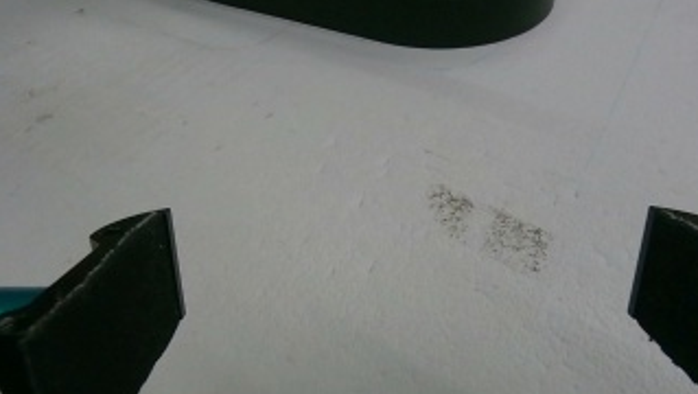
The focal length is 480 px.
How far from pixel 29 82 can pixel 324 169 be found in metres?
0.21

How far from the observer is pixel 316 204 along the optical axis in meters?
0.20

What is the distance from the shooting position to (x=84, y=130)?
0.25 meters

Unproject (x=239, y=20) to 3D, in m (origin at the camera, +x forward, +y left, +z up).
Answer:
(0.328, 0.075, 0.120)

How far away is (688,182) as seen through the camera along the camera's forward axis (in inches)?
7.48

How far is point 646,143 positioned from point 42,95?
0.32m

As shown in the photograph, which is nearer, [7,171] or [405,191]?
[405,191]

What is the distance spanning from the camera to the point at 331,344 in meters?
0.15

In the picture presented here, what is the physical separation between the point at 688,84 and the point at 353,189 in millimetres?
181

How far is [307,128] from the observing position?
23.5cm

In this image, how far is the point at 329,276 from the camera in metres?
0.17

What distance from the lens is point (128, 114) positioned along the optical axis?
0.26 metres

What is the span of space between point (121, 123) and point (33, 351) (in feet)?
0.72

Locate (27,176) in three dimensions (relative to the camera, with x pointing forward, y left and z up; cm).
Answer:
(22.6, 15.2, 1.0)

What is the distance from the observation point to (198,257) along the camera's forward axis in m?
0.18

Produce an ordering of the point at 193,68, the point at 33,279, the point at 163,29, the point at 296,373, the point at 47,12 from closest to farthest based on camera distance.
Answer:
the point at 296,373
the point at 33,279
the point at 193,68
the point at 163,29
the point at 47,12

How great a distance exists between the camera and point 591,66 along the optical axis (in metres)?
0.26

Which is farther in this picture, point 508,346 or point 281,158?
point 281,158

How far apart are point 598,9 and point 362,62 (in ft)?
0.52

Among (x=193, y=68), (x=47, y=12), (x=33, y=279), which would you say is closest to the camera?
(x=33, y=279)

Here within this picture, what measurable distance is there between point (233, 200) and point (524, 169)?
125 mm

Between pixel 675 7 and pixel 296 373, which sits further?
pixel 675 7

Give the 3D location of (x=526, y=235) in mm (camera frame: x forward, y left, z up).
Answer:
(178, -67, -14)
